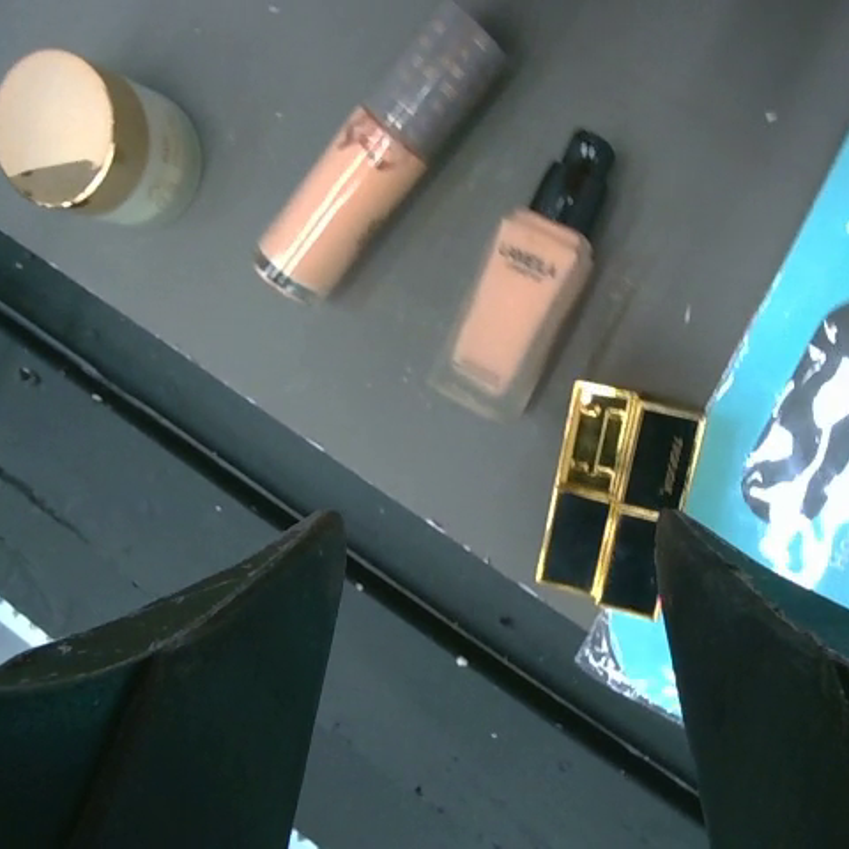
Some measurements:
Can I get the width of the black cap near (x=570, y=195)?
Approx. 20 mm

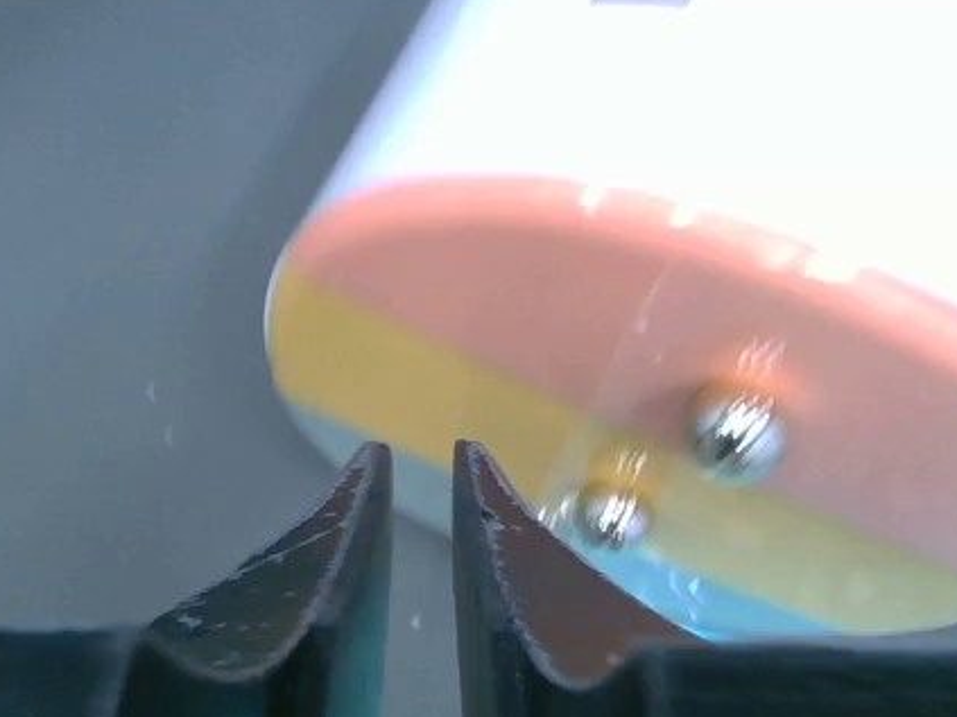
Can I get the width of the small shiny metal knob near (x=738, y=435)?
Approx. 20 mm

